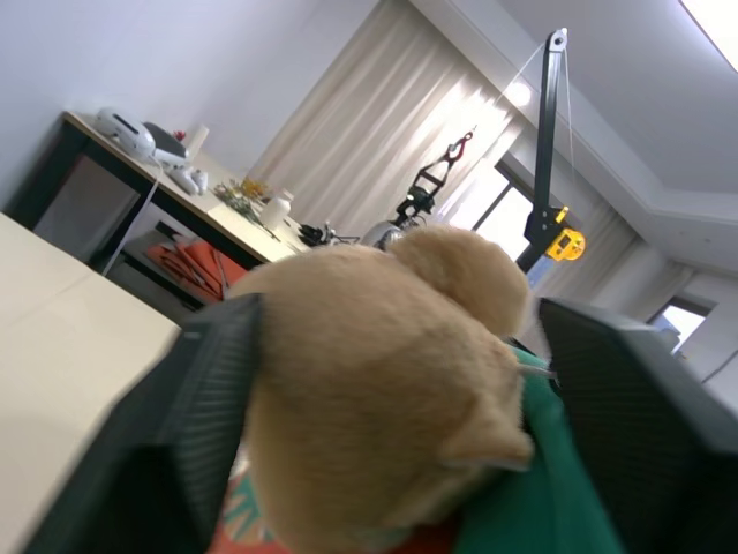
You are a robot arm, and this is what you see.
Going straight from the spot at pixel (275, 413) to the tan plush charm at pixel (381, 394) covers 2.4 centimeters.
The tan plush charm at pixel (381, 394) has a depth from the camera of 9.4 centimeters.
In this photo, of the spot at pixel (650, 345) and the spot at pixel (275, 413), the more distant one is the spot at pixel (275, 413).
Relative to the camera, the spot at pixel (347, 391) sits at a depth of 9.5 centimeters.
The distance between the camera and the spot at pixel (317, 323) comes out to 10.2 centimeters.
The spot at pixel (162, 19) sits 106.5 centimeters from the camera.
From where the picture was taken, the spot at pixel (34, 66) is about 84.8 centimeters away.
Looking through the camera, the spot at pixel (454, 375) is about 9.6 centimeters away.
